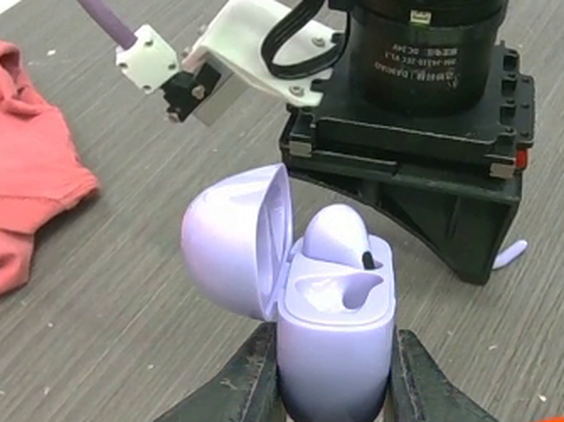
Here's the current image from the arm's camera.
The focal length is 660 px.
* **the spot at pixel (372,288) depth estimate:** 0.120 metres
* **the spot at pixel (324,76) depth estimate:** 0.274 metres
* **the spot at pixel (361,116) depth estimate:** 0.256 metres
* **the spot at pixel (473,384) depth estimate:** 0.287 metres
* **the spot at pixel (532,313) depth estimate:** 0.306 metres
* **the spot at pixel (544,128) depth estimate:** 0.395 metres
